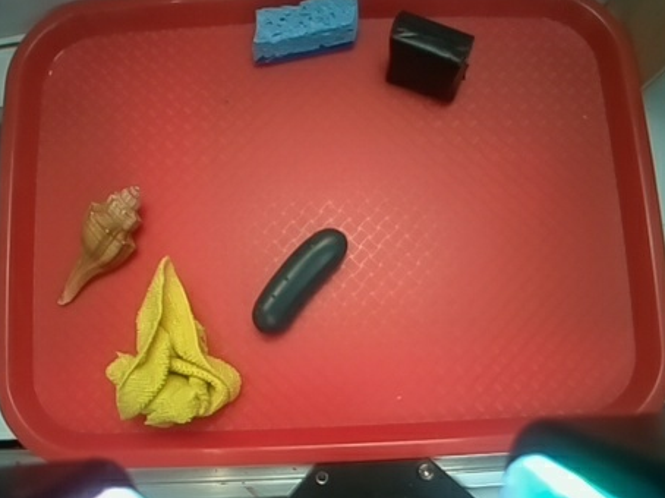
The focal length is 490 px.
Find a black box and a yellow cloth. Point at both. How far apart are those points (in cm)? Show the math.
Black box: pixel (429, 56), depth ≈ 26.9 cm
Yellow cloth: pixel (169, 352), depth ≈ 26.4 cm
Difference in the image plane ≈ 22.2 cm
Depth difference = 26.9 - 26.4 = 0.5 cm
Total distance = sqrt(difference in the image plane^2 + depth difference^2) = sqrt(22.2^2 + 0.5^2) = 22.2 cm
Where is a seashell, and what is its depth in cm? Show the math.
Pixel: (104, 243)
Edge pixels: (81, 239), (129, 256)
Apparent size = sqrt((129 - 81)^2 + (256 - 239)^2) = 51 px
Actual size ≈ 2.9 cm
Distance from the camera = focal length * actual size / apparent size = 490 * 2.9 / 51 = 27.9 cm
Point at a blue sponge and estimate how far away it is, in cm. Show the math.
Pixel: (306, 28)
Edge pixels: (253, 38), (358, 16)
Apparent size = sqrt((358 - 253)^2 + (38 - 16)^2) = 107 px
Actual size ≈ 6.5 cm
Distance from the camera = focal length * actual size / apparent size = 490 * 6.5 / 107 = 29.8 cm
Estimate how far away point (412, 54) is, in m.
0.27
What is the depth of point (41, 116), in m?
0.30
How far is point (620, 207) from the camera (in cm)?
30.0
